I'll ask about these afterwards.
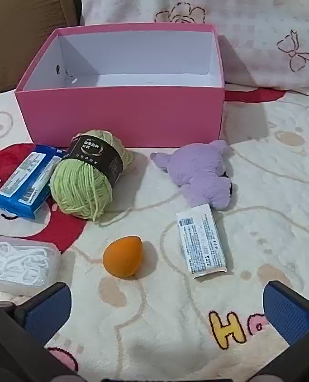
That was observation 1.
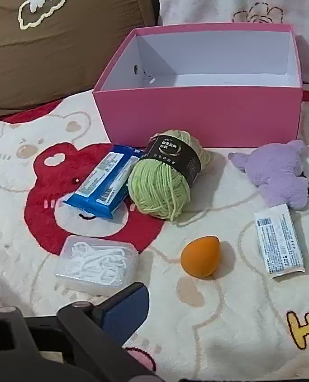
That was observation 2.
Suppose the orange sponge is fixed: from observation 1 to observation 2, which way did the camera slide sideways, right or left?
Left
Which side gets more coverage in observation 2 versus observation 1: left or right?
Left
